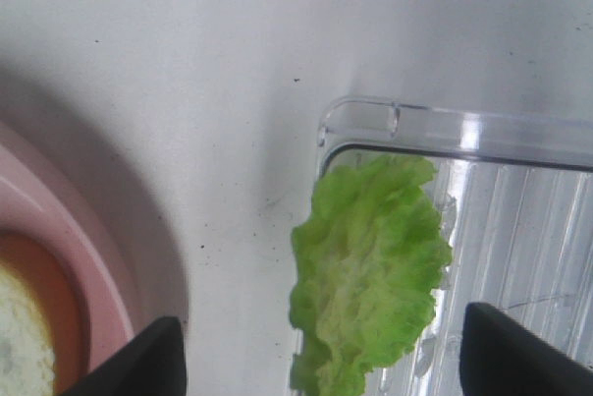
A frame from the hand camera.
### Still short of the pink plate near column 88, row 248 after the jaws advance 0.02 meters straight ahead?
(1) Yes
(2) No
(1) Yes

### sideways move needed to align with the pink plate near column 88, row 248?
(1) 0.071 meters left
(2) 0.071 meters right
(1) 0.071 meters left

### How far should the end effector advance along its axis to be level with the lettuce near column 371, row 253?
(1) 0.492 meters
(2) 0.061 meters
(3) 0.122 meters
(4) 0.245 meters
(2) 0.061 meters

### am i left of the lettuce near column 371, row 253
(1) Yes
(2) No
(1) Yes

